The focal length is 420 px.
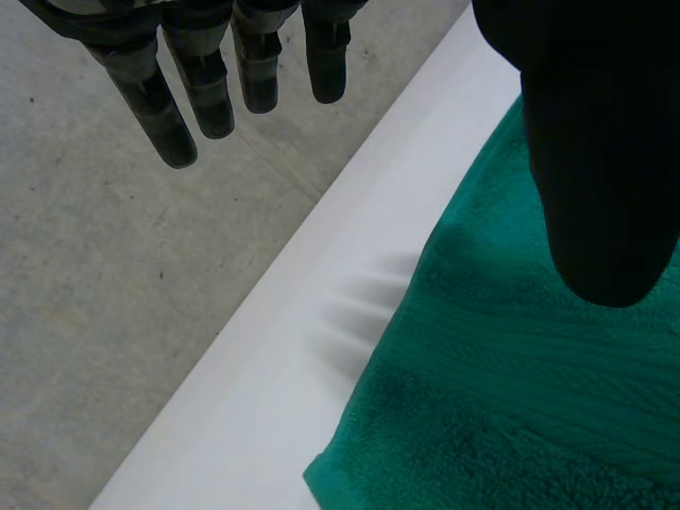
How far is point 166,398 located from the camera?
1.658 ft

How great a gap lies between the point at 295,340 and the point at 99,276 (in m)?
0.279

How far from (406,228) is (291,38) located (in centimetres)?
38.2

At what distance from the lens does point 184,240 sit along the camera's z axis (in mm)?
511

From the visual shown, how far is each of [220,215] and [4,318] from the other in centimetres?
25.2

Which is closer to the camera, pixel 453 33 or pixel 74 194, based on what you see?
pixel 74 194

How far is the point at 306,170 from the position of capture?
573 millimetres

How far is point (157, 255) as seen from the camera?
49.9 centimetres

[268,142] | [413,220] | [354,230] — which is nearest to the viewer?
[413,220]

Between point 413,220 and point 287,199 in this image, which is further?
point 287,199

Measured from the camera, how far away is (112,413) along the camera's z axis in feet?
1.587

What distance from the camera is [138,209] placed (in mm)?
489

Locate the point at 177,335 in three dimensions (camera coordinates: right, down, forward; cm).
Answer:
(-20.1, 9.4, 51.1)

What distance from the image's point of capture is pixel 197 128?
0.511 m

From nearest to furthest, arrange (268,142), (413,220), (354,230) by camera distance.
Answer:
1. (413,220)
2. (354,230)
3. (268,142)

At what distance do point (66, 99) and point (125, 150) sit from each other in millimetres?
77

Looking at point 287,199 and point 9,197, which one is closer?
point 9,197

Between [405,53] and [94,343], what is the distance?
58.1 cm

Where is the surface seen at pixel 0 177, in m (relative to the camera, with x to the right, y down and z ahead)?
(-0.357, -0.085, 0.433)

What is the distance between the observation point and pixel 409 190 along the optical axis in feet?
1.179

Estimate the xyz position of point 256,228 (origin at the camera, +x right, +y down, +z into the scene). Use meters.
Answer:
(-0.111, -0.039, 0.548)

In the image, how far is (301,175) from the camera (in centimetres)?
57.1

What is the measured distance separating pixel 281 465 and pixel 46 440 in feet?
1.228
